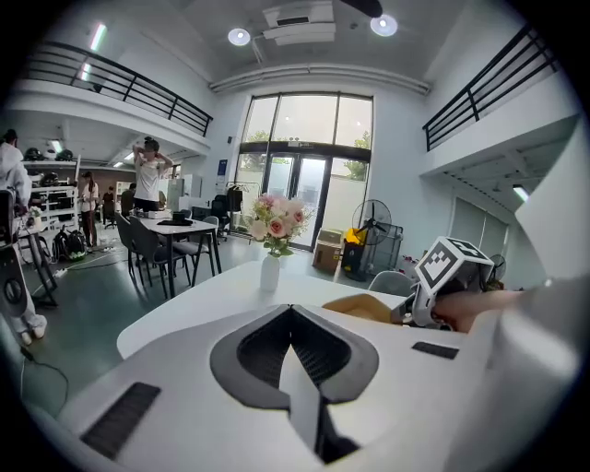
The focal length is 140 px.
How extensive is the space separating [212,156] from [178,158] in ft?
5.490

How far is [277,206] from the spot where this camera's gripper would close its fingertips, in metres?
0.233

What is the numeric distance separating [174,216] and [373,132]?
13.575ft

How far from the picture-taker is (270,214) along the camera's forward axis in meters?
0.301

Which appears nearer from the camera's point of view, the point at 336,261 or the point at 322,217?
the point at 336,261

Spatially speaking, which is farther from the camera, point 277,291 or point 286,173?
point 286,173

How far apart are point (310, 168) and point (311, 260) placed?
7.405 feet

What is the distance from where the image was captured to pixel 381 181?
2651 mm

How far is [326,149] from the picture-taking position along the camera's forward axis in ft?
10.003

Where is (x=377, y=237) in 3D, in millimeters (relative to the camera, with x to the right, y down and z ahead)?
(1734, 40, 2580)

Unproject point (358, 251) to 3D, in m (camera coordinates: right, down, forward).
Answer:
(1.336, 0.323, 2.666)

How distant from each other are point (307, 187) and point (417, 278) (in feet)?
10.328

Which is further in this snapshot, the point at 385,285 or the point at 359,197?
the point at 359,197

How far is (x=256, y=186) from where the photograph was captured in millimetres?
3561

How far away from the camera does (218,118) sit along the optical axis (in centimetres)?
321.4

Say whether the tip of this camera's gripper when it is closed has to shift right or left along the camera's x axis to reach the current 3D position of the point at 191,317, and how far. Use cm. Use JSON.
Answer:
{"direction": "left", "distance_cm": 25.4}

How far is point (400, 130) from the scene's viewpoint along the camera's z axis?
2324 mm

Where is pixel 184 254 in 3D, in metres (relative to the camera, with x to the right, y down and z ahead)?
(-1.110, 0.201, 1.218)

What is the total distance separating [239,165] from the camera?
3620 millimetres

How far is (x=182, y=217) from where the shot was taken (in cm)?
135.8

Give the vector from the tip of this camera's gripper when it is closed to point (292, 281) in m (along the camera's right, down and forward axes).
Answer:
(-0.007, 0.133, 0.432)

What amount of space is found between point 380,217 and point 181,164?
20.409ft

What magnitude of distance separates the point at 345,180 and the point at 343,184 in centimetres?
12.3

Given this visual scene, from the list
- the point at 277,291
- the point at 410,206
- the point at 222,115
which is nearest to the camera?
the point at 277,291

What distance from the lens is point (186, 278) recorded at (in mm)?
1499

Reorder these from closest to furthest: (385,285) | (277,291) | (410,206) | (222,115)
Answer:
(277,291) < (385,285) < (410,206) < (222,115)

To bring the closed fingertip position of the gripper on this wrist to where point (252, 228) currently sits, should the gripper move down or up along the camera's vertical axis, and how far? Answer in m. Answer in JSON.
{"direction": "up", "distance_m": 0.069}
